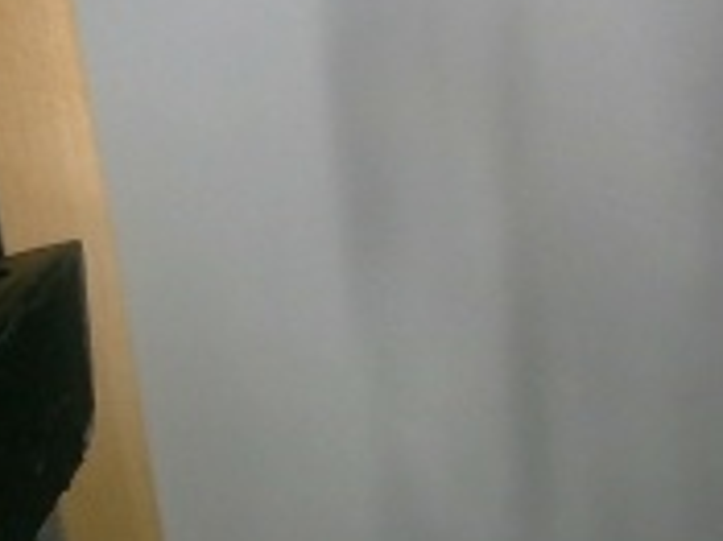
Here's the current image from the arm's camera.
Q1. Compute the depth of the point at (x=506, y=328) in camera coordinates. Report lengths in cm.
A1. Estimated at 17.3 cm.

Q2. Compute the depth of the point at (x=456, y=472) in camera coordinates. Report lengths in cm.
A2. 18.2 cm or so.

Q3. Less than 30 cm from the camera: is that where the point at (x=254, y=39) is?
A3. yes

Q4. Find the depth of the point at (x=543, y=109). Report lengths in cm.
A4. That's 16.2 cm.

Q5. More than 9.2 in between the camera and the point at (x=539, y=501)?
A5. no

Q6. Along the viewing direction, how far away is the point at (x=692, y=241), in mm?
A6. I'd say 164 mm.

